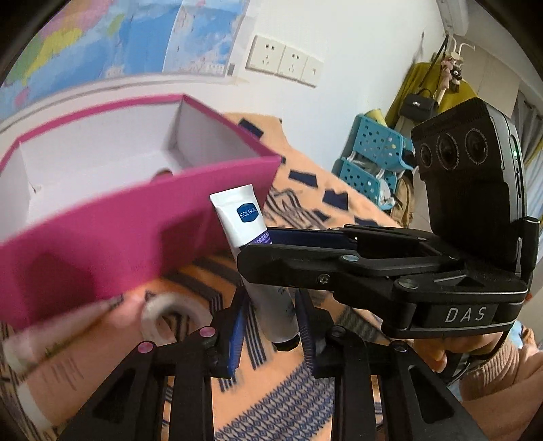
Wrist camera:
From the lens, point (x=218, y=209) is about 93 mm away.
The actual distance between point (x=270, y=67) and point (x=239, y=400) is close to 560 mm.
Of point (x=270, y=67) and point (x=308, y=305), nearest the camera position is point (x=308, y=305).
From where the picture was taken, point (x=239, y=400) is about 121 mm away.
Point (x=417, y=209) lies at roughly 1342 mm from the camera.
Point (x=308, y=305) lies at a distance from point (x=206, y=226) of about 111 mm.
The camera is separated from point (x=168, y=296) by 151 mm.
